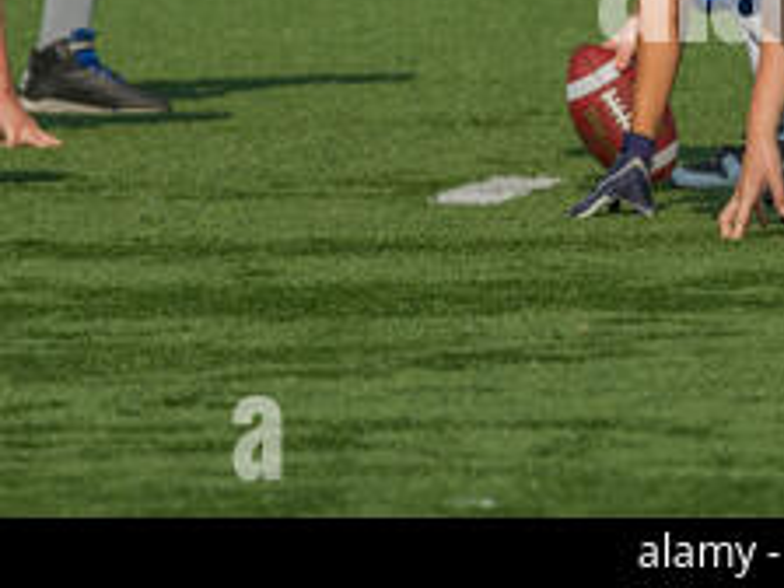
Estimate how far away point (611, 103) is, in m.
16.28
